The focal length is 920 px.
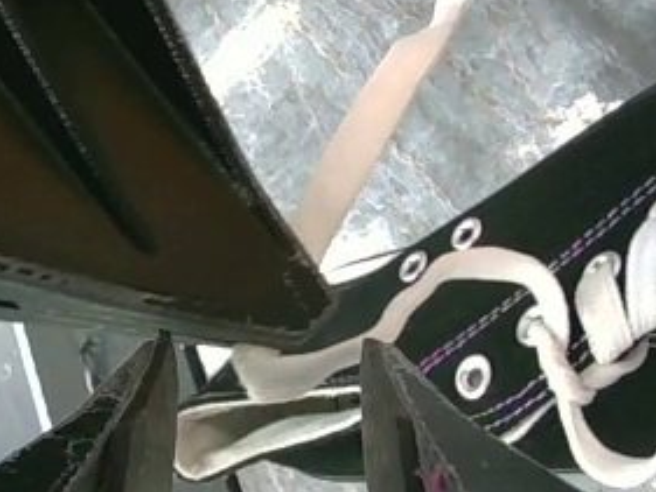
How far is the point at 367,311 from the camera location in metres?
0.236

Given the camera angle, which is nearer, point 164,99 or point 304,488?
point 164,99

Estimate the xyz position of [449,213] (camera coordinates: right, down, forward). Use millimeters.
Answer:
(35, -10, 271)

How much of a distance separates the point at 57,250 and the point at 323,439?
0.124 m

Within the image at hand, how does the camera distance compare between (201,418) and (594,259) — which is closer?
(594,259)

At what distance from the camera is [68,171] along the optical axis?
5.42 inches

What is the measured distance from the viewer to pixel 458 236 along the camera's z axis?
0.223 m

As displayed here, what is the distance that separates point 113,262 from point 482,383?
0.089 metres

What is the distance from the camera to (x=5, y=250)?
12.7 centimetres

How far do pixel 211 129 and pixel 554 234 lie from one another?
3.45 inches

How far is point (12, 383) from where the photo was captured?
0.460 m

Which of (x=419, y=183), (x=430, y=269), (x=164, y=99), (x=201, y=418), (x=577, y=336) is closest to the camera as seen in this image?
(x=164, y=99)

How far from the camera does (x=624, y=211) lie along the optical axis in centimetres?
19.0

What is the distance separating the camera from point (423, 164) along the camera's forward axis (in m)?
0.276

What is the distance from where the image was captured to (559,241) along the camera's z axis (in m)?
0.201

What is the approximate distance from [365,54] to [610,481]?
16.2 cm

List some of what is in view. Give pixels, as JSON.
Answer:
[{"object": "white lace", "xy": [391, 73]}]

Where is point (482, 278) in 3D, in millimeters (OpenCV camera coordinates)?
(35, 7, 210)
